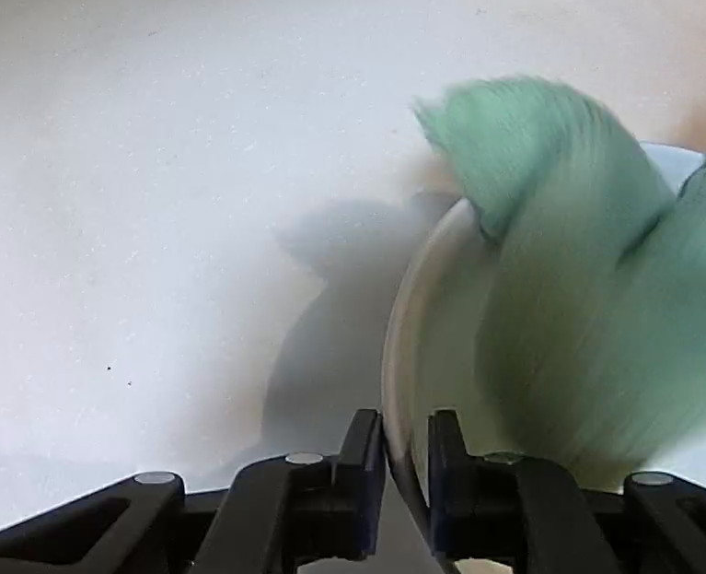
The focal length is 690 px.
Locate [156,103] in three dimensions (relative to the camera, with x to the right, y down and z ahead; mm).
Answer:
(-105, -96, 347)

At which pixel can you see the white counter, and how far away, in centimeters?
(136, 111), 34.5 centimeters

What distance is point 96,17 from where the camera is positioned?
392 millimetres

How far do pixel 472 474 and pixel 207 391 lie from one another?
171mm

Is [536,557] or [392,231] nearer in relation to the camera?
[536,557]

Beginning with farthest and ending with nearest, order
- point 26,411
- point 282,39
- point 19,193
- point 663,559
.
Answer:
point 282,39 → point 19,193 → point 26,411 → point 663,559

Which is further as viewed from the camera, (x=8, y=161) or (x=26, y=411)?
(x=8, y=161)

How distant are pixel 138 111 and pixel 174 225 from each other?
8.4cm

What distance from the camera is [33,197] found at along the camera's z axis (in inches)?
12.36

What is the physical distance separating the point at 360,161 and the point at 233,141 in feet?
0.212

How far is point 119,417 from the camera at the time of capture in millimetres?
252

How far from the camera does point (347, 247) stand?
0.966 ft

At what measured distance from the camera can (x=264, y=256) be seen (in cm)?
29.3

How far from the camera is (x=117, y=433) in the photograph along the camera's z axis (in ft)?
0.816

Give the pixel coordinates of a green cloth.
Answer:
(688, 313)

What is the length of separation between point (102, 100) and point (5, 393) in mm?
171

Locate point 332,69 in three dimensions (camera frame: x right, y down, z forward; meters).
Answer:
(-0.012, -0.117, 0.358)

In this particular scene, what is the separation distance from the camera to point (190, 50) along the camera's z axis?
36.9 cm

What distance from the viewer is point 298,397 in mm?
255
